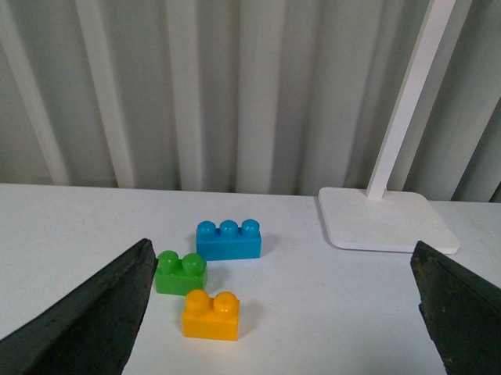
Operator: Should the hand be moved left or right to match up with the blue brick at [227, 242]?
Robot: left
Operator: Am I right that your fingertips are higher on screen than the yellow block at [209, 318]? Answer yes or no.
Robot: yes
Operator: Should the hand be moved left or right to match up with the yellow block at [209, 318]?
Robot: left
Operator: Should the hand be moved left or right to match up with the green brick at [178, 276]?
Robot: left
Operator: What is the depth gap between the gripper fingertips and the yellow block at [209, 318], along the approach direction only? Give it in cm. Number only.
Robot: 15.3
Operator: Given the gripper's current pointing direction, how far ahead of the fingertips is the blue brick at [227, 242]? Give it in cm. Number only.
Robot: 28.2
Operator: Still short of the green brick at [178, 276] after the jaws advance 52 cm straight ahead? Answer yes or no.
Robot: no
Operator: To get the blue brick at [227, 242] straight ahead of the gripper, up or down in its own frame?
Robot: down
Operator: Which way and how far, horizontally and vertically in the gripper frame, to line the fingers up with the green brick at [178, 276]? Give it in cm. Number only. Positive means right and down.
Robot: [-10.0, 22.6]
